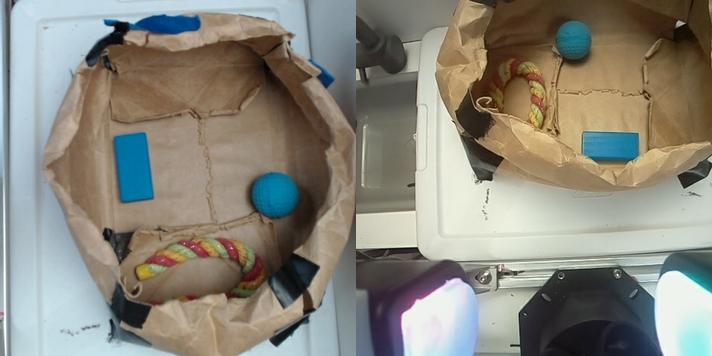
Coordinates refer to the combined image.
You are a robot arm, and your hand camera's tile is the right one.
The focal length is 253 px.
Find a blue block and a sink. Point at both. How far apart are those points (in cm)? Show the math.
Blue block: pixel (610, 146), depth: about 27.8 cm
Sink: pixel (366, 146), depth: about 34.3 cm
Offset across the image: about 33.1 cm
Depth offset = 34.3 - 27.8 = 6.5 cm
Straight-line distance = sqrt(offset across the image^2 + depth offset^2) = sqrt(33.1^2 + 6.5^2) = 33.7 cm
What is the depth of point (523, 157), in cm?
18.3
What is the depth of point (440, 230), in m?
0.296
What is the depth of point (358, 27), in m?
0.260
